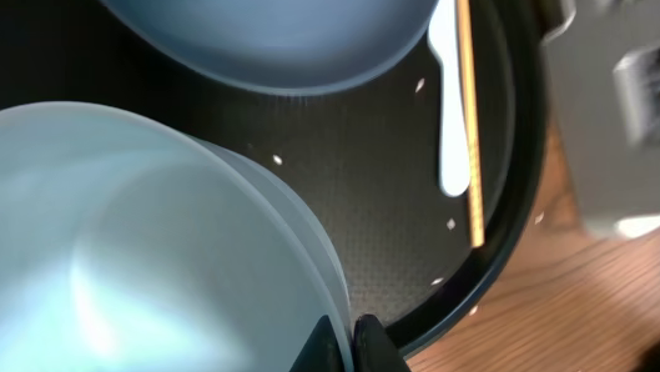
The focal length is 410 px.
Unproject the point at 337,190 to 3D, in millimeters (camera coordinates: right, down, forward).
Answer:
(5, 3, 252)

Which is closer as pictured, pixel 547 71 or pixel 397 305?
pixel 397 305

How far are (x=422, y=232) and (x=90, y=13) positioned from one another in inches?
8.95

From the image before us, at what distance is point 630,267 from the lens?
0.343 m

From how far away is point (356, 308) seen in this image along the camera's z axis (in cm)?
25.2

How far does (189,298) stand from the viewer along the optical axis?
0.135 meters

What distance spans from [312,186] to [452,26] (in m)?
0.150

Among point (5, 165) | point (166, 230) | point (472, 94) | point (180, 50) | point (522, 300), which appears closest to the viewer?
point (5, 165)

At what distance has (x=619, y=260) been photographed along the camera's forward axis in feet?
1.110

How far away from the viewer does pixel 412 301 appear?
0.868 ft

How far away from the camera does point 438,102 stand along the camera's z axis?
10.98 inches

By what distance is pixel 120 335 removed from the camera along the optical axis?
0.447ft

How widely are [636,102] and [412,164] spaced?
0.159m

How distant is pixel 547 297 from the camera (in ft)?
1.014

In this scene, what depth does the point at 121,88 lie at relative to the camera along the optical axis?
0.216 meters

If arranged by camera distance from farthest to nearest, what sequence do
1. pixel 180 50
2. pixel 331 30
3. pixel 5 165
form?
pixel 331 30 > pixel 180 50 > pixel 5 165

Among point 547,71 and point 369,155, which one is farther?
point 547,71

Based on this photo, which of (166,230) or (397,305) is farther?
(397,305)

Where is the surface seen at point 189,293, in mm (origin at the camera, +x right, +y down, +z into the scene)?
(-46, 36, 135)

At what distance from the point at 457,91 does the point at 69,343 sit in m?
0.254

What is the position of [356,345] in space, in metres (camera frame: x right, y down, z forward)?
(0.005, 0.031, 0.079)

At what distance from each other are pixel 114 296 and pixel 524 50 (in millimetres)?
299

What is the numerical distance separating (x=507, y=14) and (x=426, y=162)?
0.131 m
